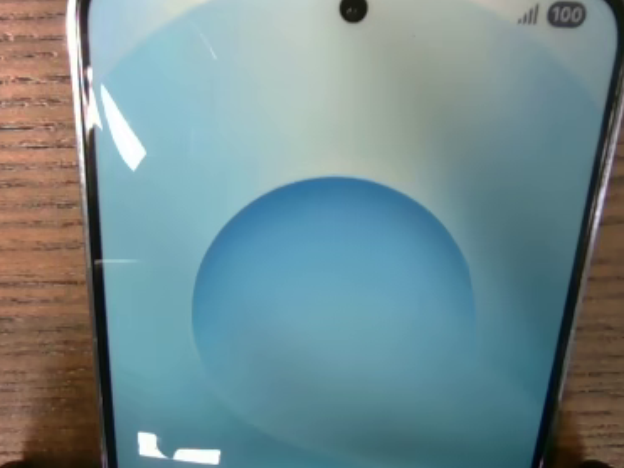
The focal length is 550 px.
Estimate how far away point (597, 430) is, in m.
0.095
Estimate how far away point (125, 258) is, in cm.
8.4
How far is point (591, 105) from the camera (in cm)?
7.9
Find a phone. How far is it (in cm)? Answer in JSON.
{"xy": [347, 145], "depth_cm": 8.0}
